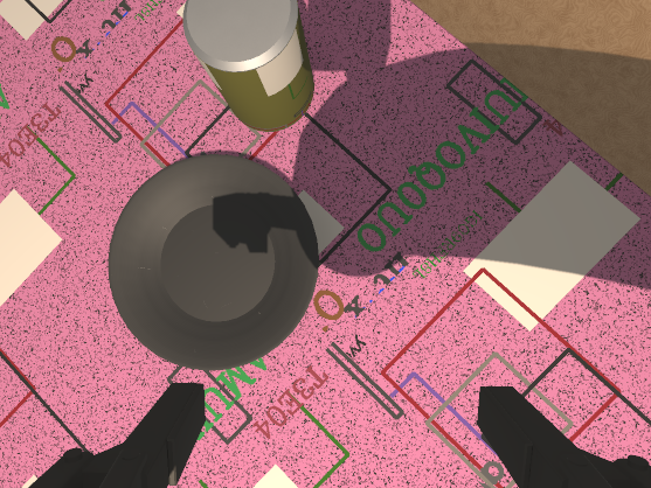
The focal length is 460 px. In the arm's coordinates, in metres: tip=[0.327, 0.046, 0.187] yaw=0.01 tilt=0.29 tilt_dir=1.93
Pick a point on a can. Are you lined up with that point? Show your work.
Can: pixel (253, 54)
Going straight down, the gripper lands at: (351, 349)
Gap right in the picture ≈ -0.057 m
Gap up in the picture ≈ 0.189 m
Picture right, in the arm's axes = (cos(yaw), sin(yaw)) = (cos(0.01), sin(0.01)) = (1.000, 0.010)
Picture up, in the arm's axes = (-sin(yaw), cos(yaw)) = (-0.010, 1.000)
Move = gap right · picture right + gap up · picture up = -0.057 · (1.000, 0.010) + 0.189 · (-0.010, 1.000) = (-0.059, 0.188) m
Target = tip + move = (0.327, 0.046) + (-0.059, 0.188) = (0.268, 0.234) m
Length of the move = √((-0.059)² + 0.188²) = 0.197 m
Lined up (within 0.02 m)? 0.197 ≥ 0.02, so no
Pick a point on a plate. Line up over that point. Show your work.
Plate: pixel (213, 262)
Going straight down, the gripper lands at: (351, 349)
Gap right in the picture ≈ -0.115 m
Gap up in the picture ≈ 0.071 m
Picture right, in the arm's axes = (cos(yaw), sin(yaw)) = (cos(0.01), sin(0.01)) = (1.000, 0.010)
Picture up, in the arm's axes = (-sin(yaw), cos(yaw)) = (-0.010, 1.000)
Move = gap right · picture right + gap up · picture up = -0.115 · (1.000, 0.010) + 0.071 · (-0.010, 1.000) = (-0.116, 0.070) m
Target = tip + move = (0.327, 0.046) + (-0.116, 0.070) = (0.211, 0.116) m
Length of the move = √((-0.116)² + 0.070²) = 0.135 m
Lined up to begin with (within 0.02 m)? 0.135 ≥ 0.02, so no
